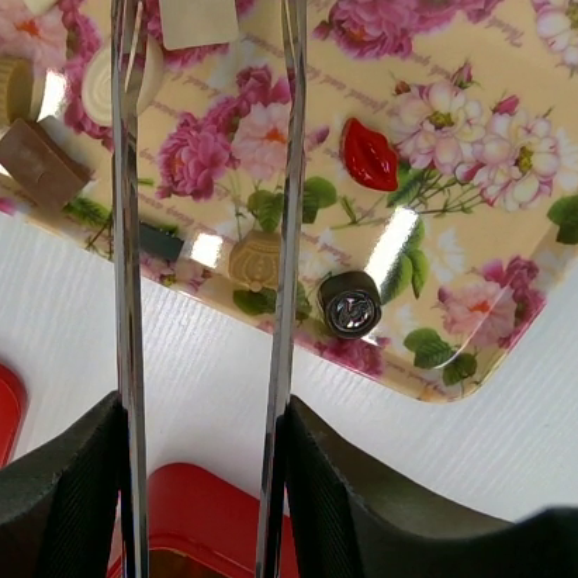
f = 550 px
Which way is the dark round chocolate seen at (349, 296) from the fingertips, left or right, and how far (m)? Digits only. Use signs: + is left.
-0.060
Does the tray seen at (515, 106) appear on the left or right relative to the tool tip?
right
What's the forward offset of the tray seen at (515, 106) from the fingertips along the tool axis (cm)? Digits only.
12.2
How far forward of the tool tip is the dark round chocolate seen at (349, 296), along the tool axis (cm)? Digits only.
8.1
